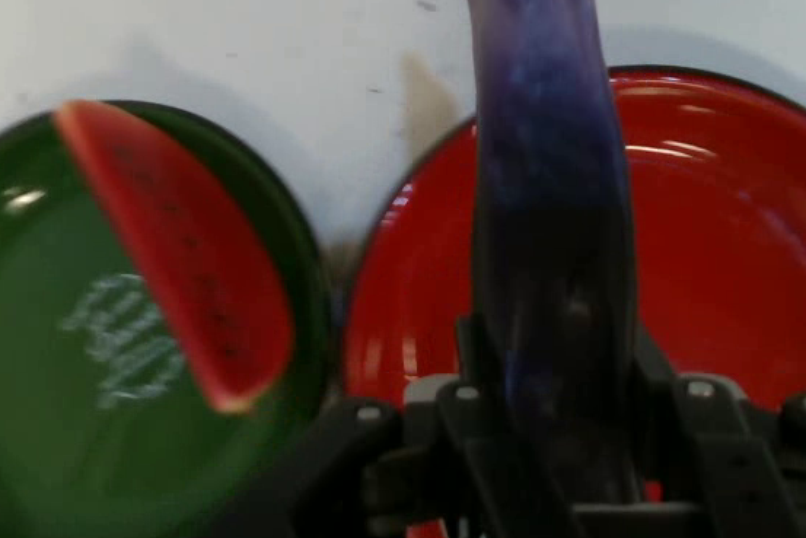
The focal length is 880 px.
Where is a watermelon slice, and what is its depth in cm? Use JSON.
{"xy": [185, 245], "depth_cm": 36.9}
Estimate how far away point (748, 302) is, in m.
0.386
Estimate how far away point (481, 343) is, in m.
0.160
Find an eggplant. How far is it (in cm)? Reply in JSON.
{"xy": [547, 153], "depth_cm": 16.1}
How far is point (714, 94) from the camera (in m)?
0.376
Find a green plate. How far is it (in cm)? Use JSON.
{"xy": [25, 371], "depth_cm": 43.2}
